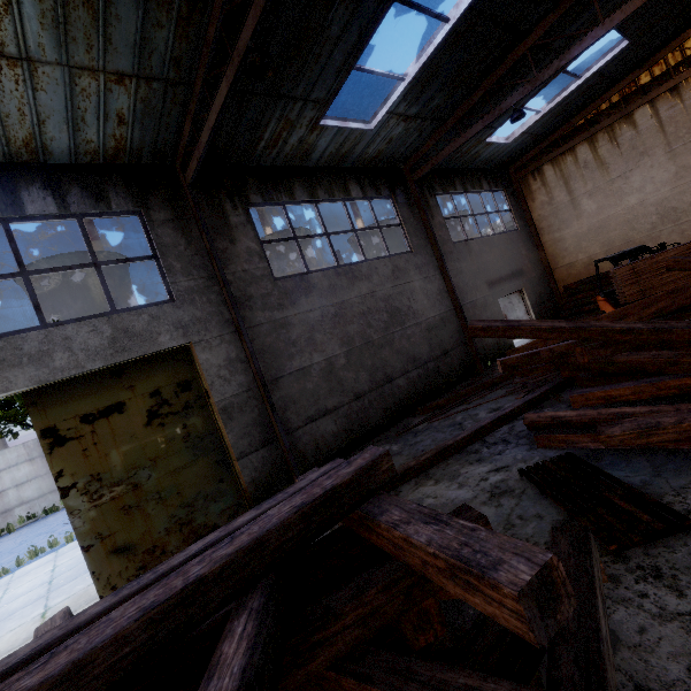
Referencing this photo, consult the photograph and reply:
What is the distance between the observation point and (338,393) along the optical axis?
9.67 metres

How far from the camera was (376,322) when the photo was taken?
10970 millimetres

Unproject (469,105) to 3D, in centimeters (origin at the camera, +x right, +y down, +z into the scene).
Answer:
(368, -713, 1092)

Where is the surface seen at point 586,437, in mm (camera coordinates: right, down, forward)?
(3579, 1368, 5465)

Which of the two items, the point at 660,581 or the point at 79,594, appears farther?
the point at 79,594

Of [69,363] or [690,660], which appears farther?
[69,363]

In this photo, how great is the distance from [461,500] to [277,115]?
8.64 metres

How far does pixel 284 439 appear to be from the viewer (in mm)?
8281

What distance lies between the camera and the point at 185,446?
7.52 meters

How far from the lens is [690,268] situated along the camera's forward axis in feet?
23.6

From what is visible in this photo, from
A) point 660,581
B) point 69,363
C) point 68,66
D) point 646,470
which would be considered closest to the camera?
point 660,581

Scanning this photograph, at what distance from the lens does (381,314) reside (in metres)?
11.1

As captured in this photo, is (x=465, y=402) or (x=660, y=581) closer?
(x=660, y=581)

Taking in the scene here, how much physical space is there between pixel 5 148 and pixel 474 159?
15.0 metres

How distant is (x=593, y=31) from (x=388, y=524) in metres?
11.7

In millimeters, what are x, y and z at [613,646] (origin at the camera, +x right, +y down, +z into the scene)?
(1950, 2196, 2686)

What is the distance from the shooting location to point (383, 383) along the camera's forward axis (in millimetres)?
10636

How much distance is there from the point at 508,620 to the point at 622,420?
473 cm

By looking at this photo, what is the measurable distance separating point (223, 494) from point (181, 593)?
6408mm

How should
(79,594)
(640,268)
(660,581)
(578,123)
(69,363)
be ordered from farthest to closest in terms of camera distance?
(578,123) → (640,268) → (79,594) → (69,363) → (660,581)

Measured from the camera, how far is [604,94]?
14674mm

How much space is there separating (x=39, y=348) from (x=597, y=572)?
807 cm

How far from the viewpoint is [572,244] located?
17.1m
